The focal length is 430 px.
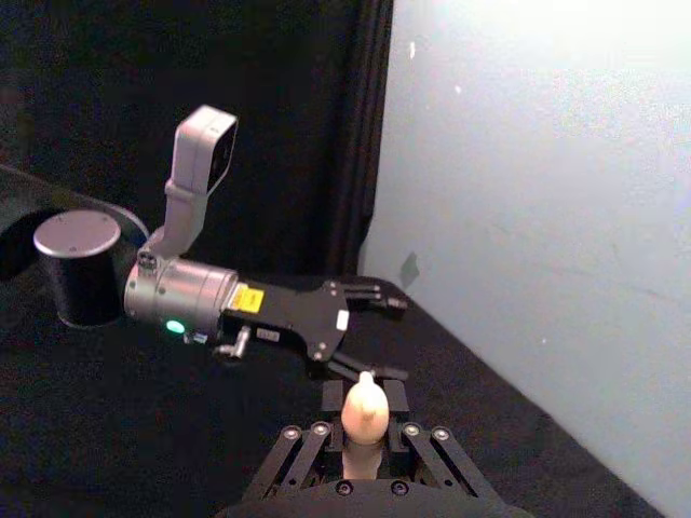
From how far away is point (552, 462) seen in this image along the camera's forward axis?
0.410 m

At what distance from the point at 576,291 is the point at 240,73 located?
0.721 m

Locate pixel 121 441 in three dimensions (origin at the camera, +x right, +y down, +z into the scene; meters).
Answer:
(-0.193, 0.159, 0.367)

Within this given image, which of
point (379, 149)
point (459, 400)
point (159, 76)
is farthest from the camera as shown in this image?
point (379, 149)

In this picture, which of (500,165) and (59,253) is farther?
(500,165)

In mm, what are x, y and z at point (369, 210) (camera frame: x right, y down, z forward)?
(61, -111, 973)

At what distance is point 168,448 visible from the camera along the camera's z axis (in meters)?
0.370

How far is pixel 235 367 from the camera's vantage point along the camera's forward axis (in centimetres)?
50.6

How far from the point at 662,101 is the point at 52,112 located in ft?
2.945

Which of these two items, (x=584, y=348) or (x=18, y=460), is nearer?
(x=18, y=460)

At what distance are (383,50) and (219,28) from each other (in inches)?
13.21

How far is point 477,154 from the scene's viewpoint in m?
0.630

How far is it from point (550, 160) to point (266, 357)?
0.421m

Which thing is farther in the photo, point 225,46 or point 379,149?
point 379,149

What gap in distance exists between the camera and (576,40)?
0.472m

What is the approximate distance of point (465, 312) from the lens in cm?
64.7

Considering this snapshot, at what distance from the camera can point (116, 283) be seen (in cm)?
33.2

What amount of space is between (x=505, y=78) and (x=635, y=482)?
19.50 inches

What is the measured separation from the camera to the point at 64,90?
74.8 centimetres

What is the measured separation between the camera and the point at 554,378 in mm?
490

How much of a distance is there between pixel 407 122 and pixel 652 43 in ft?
1.551

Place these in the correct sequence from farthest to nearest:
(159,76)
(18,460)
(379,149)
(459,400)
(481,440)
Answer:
1. (379,149)
2. (159,76)
3. (459,400)
4. (481,440)
5. (18,460)

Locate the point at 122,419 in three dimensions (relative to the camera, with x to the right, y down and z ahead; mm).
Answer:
(-205, 149, 393)
